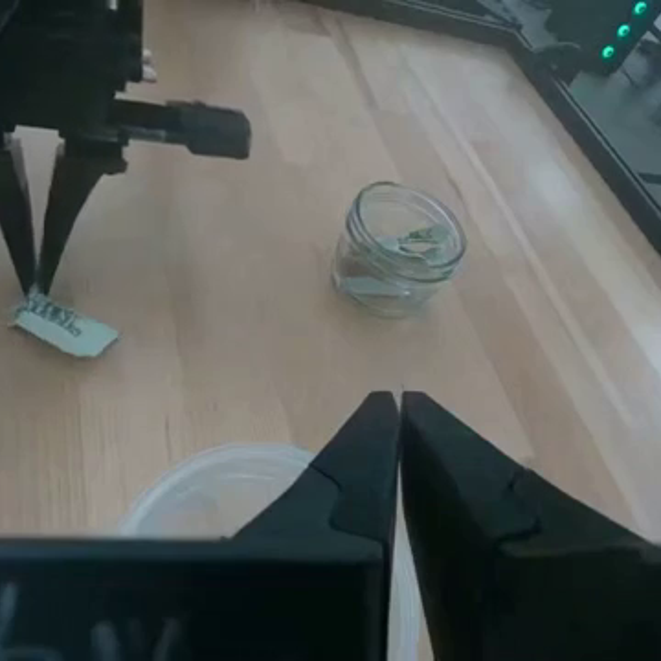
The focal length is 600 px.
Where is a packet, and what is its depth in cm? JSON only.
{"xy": [67, 331], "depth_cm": 27.9}
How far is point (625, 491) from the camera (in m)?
0.34
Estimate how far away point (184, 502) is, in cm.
20.3
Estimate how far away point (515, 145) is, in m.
0.55
